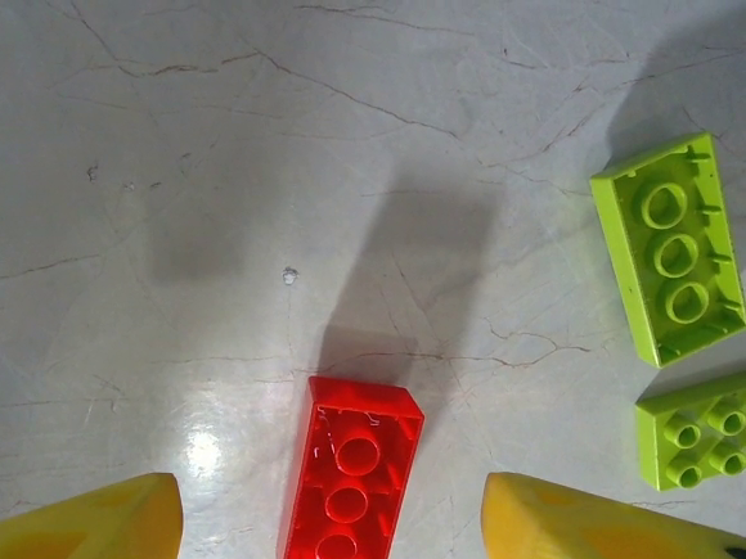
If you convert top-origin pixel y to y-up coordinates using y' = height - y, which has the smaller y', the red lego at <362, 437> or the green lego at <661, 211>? the red lego
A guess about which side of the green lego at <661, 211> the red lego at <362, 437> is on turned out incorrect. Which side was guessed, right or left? right
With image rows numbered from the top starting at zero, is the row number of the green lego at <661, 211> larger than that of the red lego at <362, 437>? no
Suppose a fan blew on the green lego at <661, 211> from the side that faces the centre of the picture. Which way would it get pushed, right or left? right
